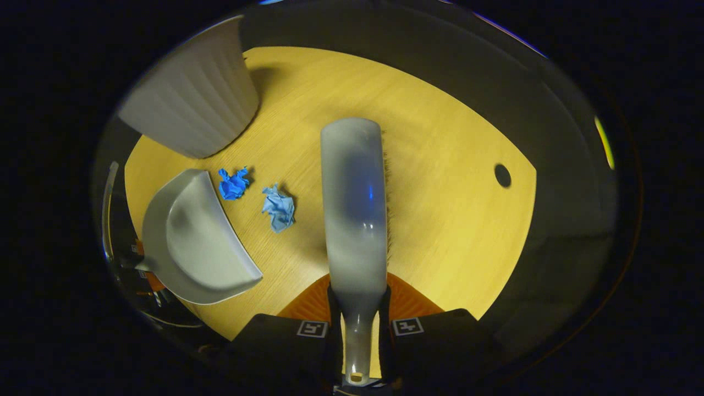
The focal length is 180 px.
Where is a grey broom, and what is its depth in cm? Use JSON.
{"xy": [355, 203], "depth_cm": 9.7}
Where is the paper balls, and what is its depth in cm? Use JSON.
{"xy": [233, 184], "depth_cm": 19.8}
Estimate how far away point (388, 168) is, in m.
0.225
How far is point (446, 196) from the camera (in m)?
0.224
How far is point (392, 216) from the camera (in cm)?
21.5
